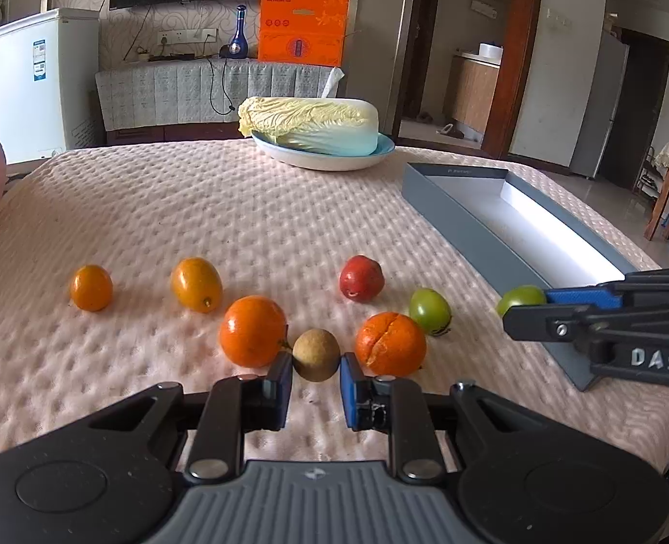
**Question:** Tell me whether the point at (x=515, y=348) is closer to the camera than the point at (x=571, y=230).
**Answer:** Yes

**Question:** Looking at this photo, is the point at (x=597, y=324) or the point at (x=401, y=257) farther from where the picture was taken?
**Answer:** point at (x=401, y=257)

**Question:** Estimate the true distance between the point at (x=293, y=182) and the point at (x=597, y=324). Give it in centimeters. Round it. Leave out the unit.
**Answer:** 36

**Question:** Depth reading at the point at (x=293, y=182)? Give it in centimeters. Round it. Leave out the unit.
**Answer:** 42

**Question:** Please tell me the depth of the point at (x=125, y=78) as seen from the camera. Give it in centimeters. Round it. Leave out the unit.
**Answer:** 136

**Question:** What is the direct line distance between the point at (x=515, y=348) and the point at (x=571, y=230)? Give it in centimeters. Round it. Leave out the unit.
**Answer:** 23

